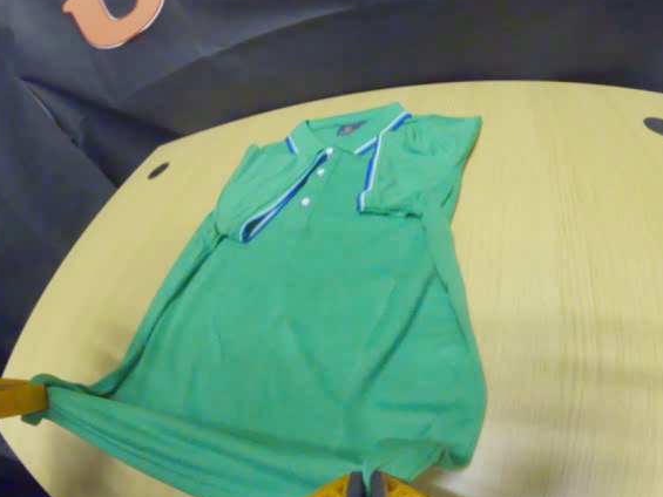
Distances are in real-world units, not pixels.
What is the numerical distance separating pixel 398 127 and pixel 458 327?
1.085ft

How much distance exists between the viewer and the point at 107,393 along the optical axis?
0.995 feet

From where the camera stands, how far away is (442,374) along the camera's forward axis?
21.7cm

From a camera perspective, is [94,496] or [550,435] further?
[94,496]

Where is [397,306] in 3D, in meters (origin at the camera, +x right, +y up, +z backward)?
(0.047, -0.047, -0.265)

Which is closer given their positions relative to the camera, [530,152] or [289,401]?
[289,401]

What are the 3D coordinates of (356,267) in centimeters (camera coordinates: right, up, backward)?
(2.0, -1.8, -30.8)

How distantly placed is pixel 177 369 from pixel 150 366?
37 mm

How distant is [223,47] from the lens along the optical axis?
0.58 m

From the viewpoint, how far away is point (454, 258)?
0.28 meters

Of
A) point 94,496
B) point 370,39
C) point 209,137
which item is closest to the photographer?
point 94,496

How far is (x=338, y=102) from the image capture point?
60.8 centimetres

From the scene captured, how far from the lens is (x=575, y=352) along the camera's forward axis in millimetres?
194

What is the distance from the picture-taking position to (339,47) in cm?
54.3

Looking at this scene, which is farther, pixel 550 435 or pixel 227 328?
pixel 227 328

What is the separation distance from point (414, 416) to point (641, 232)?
0.820ft

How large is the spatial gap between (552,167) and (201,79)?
0.65 metres

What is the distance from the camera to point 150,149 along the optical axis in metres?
0.84

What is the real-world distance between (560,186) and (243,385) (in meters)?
0.34

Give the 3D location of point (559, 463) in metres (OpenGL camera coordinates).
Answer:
(0.128, -0.131, -0.149)

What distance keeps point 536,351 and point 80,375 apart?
0.48m

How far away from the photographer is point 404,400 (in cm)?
21.2

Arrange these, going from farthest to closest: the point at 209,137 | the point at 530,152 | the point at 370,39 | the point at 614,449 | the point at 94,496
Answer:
the point at 209,137 → the point at 370,39 → the point at 530,152 → the point at 94,496 → the point at 614,449
